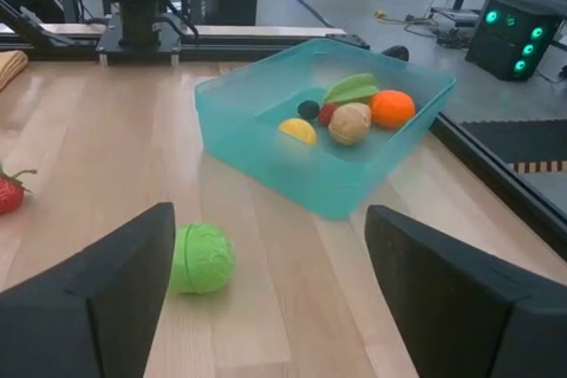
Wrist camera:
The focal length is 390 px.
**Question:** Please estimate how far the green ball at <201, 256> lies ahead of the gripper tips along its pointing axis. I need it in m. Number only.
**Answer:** 0.119

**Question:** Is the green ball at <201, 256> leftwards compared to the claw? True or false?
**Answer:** true

